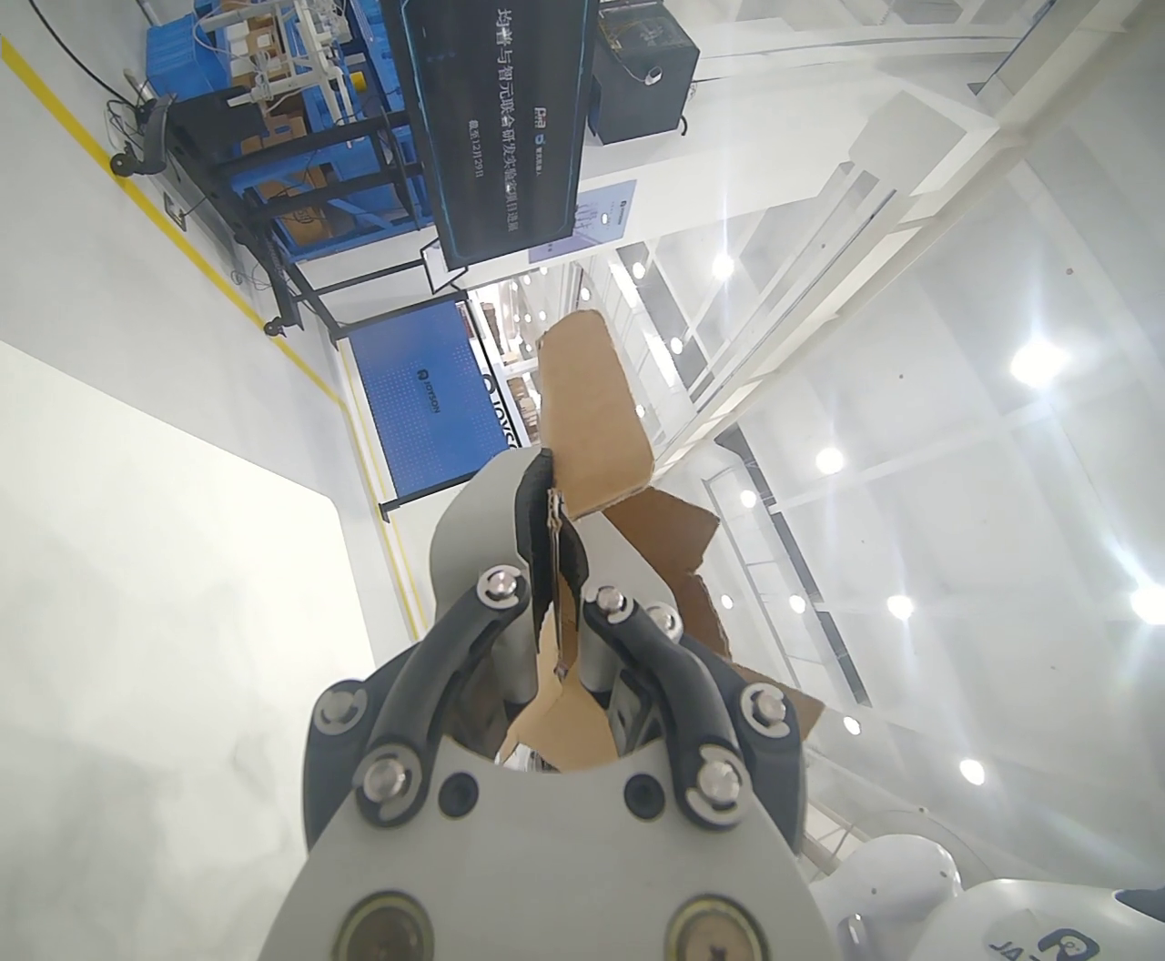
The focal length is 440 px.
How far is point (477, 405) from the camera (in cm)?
328.7
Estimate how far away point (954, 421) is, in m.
3.639
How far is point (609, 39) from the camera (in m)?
2.496
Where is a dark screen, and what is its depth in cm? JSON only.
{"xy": [498, 117], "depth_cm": 176.9}
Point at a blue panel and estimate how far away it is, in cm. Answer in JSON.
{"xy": [426, 400], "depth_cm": 326.7}
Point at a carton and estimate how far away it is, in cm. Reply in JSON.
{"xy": [594, 410], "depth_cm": 12.2}
